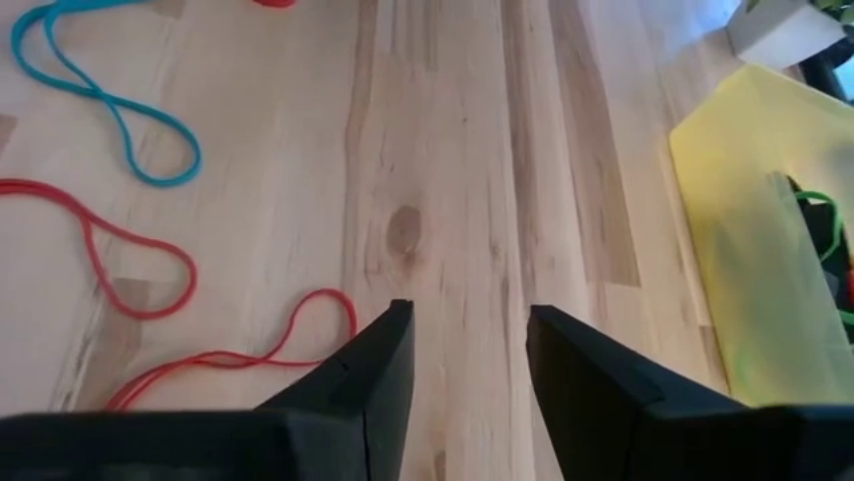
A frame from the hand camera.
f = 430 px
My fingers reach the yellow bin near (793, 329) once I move 0.181 m to the right, 0.070 m down and 0.104 m forward.
